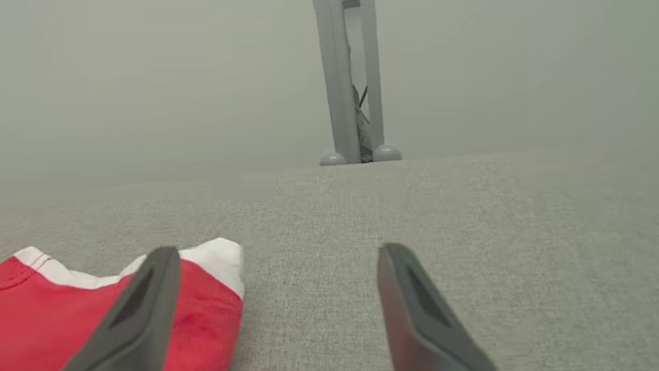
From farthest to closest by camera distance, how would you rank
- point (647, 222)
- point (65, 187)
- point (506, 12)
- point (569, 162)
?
point (65, 187) → point (506, 12) → point (569, 162) → point (647, 222)

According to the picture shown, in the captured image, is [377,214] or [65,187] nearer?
[377,214]

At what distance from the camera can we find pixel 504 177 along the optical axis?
35.7 cm

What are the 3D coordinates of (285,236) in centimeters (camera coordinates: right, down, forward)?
(-2.8, 3.3, 31.4)

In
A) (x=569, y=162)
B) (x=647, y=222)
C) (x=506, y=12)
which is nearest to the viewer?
(x=647, y=222)

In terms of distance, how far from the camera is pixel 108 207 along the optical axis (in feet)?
1.27

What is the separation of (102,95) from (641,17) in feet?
2.25

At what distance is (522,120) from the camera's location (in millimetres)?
667

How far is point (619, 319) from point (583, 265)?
3.9 centimetres

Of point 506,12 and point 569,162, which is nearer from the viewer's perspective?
point 569,162

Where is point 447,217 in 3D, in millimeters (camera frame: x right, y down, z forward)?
(73, 20, 316)

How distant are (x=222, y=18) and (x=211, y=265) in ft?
1.52

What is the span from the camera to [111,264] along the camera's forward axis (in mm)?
306

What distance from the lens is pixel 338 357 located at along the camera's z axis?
8.74 inches

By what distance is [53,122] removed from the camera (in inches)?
27.22

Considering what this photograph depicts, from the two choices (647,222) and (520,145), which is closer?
(647,222)

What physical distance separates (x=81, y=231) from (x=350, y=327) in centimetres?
23.4

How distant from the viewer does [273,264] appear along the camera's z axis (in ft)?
0.94

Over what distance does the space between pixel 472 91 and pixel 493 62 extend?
0.04 m

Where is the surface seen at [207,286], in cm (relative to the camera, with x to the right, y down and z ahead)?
(-5.5, 4.6, 21.6)

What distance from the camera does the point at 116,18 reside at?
2.006 ft

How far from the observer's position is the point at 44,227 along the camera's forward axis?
369 millimetres
